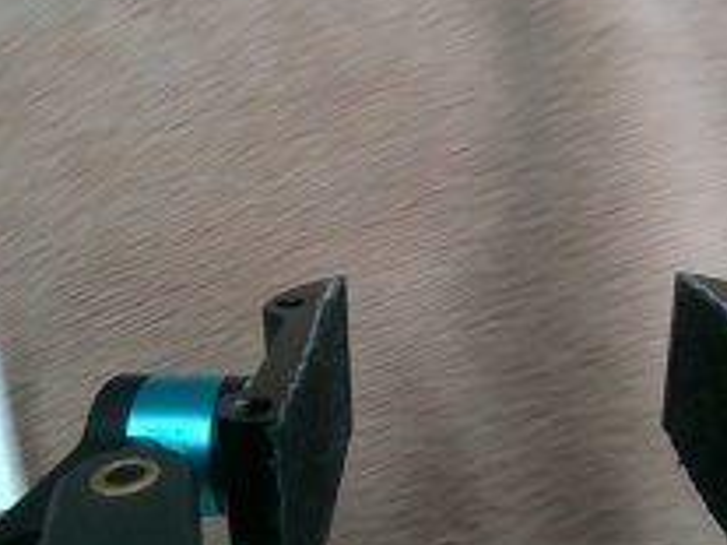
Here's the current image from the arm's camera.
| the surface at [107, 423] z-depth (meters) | 0.08 |
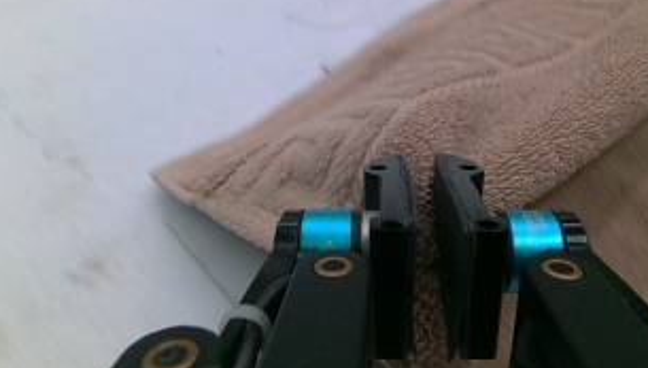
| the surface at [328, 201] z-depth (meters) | 0.16 |
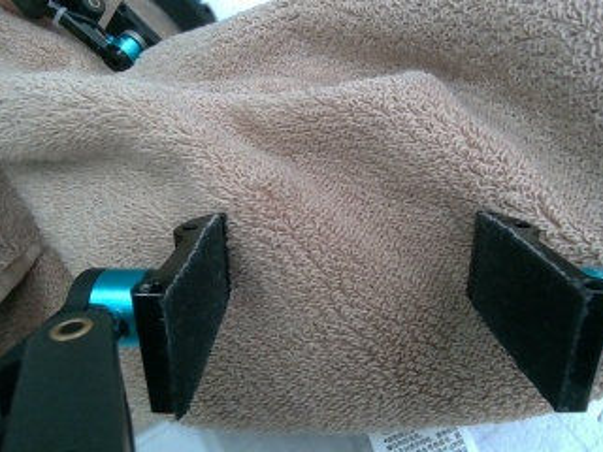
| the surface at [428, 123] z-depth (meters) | 0.11 |
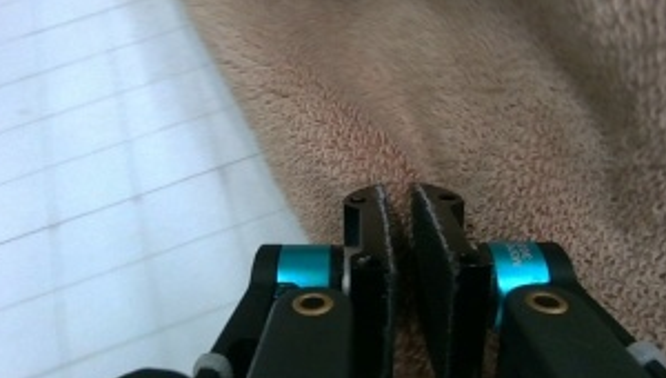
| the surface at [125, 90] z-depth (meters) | 0.15 |
